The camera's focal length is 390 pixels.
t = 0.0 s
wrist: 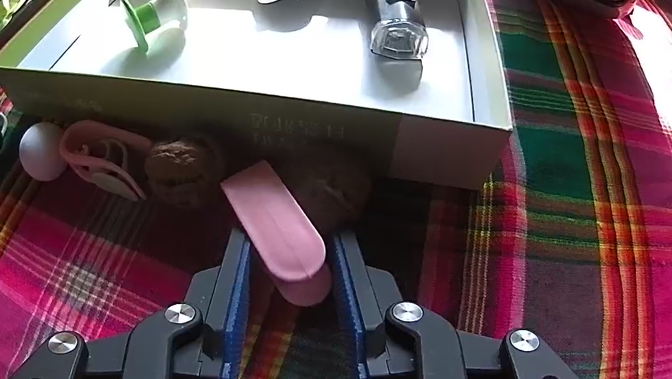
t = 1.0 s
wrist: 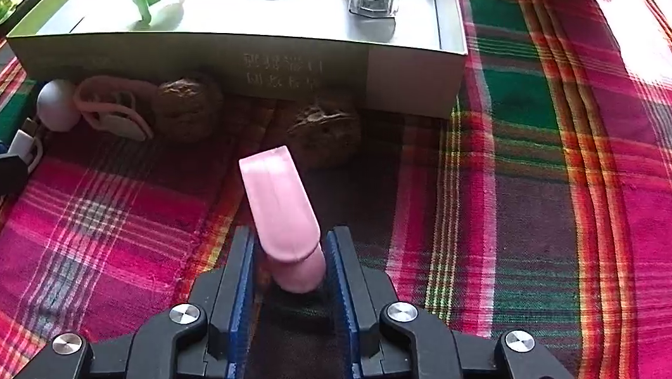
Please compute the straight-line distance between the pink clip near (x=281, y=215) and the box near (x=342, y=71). 66 millimetres
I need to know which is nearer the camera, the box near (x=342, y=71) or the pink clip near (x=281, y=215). the pink clip
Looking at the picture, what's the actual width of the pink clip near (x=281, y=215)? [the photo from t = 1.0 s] 18 millimetres
